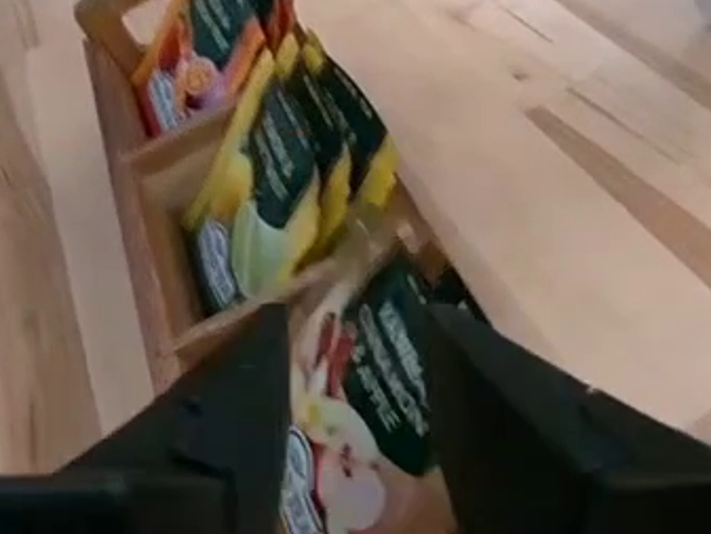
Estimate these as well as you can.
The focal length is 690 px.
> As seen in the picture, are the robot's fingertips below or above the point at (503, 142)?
below
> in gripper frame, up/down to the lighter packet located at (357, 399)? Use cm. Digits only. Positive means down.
3.3
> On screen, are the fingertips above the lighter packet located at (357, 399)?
yes
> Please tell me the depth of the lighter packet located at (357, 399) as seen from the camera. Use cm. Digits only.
14.5
